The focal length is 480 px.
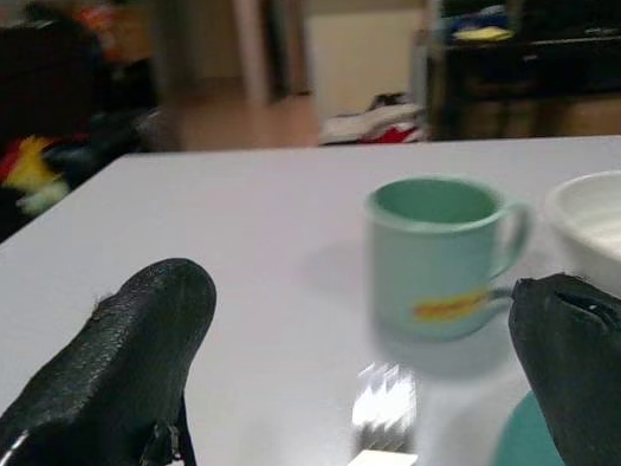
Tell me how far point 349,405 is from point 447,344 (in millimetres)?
75

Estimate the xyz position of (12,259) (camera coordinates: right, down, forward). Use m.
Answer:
(-0.276, 0.025, 0.449)

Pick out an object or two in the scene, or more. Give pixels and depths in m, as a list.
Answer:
- mug [441,253]: 0.260 m

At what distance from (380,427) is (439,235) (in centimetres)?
10.2

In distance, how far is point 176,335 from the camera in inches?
3.18

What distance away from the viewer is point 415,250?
0.262 metres

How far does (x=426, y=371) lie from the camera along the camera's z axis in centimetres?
26.7

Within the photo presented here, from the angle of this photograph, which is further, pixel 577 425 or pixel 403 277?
pixel 403 277

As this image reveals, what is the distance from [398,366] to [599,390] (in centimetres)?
20.9

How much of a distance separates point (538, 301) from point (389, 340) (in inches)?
8.40

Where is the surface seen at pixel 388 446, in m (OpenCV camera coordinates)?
(0.036, 0.099, 0.218)

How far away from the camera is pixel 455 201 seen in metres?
0.313

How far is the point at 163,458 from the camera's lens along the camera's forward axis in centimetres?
7.4

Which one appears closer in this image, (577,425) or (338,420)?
(577,425)

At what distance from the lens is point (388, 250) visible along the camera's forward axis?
0.903ft

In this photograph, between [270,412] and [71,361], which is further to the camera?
[270,412]

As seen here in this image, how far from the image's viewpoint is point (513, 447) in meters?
0.185

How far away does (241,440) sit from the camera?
0.237 metres
